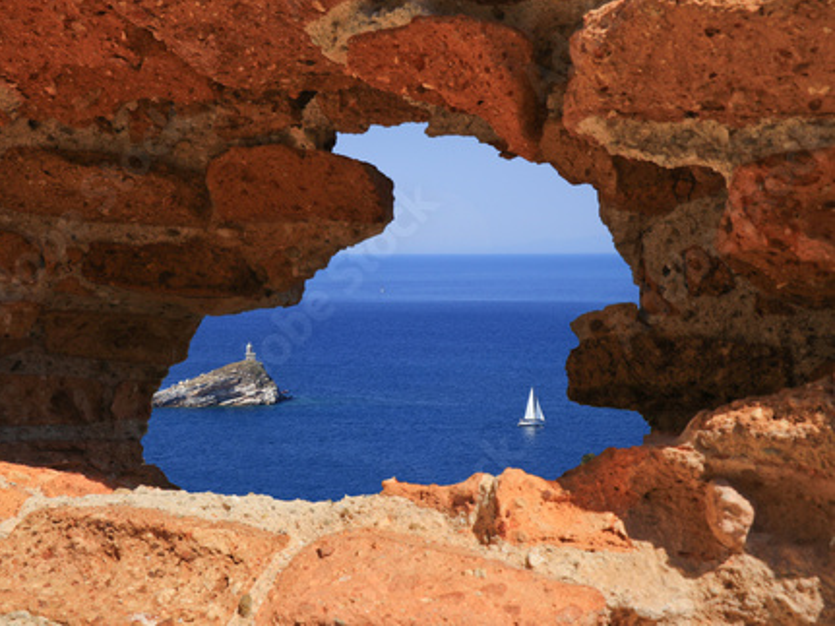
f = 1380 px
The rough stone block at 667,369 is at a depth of 1293 millimetres.
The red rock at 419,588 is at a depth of 1067 millimetres.
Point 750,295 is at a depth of 1217 millimetres.
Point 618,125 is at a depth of 1078 millimetres.
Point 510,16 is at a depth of 1135 millimetres.
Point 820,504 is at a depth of 1041 millimetres.
